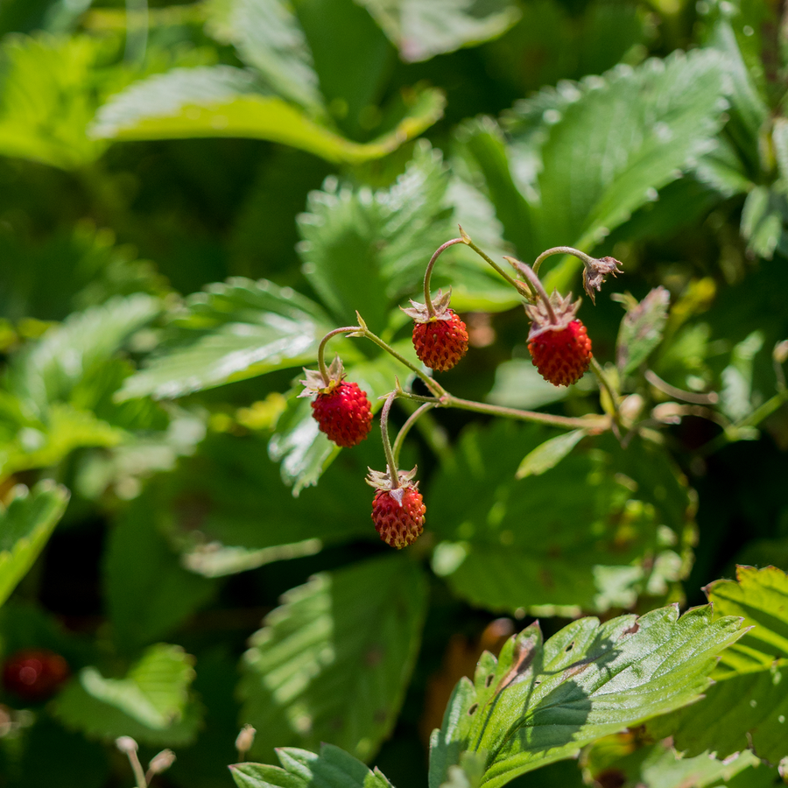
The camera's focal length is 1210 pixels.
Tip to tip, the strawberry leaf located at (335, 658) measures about 4.9 cm.
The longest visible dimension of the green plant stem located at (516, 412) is 3.7 cm.
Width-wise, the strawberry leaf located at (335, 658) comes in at 3.1 cm.
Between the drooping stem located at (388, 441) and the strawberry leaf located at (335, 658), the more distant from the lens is the strawberry leaf.
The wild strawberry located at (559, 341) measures 0.9 cm across.
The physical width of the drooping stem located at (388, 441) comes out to 0.1 cm.
